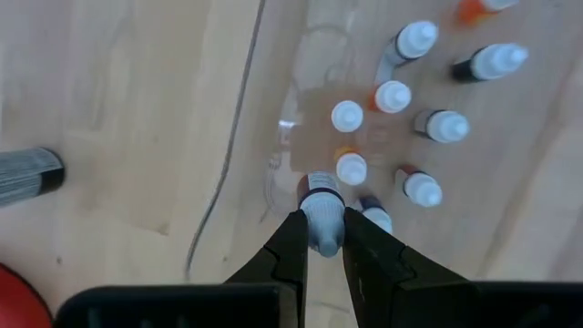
(1) Measure the straight-line distance from the small food coloring bottle at (321,211) to the surface at (474,57). Roughly is fine.
Solution: Approximately 126 millimetres
(2) Measure the straight-line distance from the surface at (77,140) to the surface at (311,266). Roughly is fine.
Solution: Approximately 198 millimetres
(3) Measure the straight-line distance from the surface at (193,124) to the surface at (26,195). Roughly is fine.
Solution: Approximately 120 millimetres
(4) Measure the straight-line distance from the surface at (540,137) to the surface at (383,93). Roughly is fine.
Solution: Approximately 120 millimetres
(5) Give me the depth of the small food coloring bottle at (321,211). Roughly is fine.
Solution: Approximately 99 millimetres
(6) which is deeper the surface at (193,124) or the surface at (474,57)
Solution: The surface at (193,124)
(7) Could you figure out which of the surface at (383,93) and the surface at (77,140) is farther away?
Solution: The surface at (77,140)
(8) I'd like the distance from the camera to the surface at (26,195). Roughly is fine.
Solution: Approximately 196 millimetres
